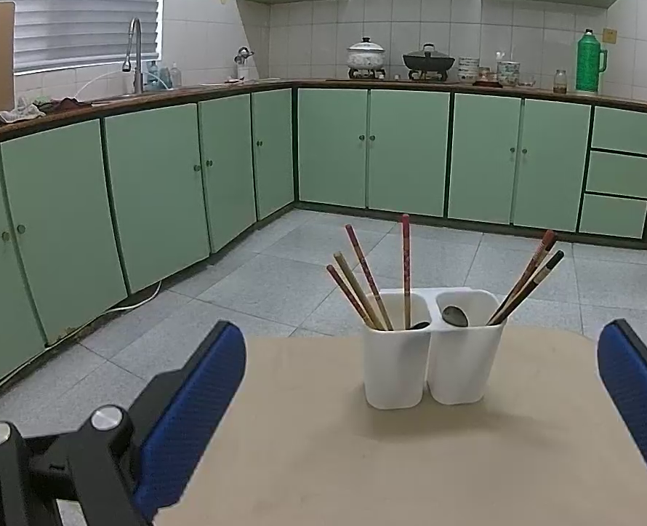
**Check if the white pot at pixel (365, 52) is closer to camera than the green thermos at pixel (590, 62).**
no

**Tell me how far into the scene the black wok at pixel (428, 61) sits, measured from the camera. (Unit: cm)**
227.8 cm

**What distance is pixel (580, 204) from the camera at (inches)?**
79.5 in

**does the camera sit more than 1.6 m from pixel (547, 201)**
yes

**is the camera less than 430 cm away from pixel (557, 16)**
yes

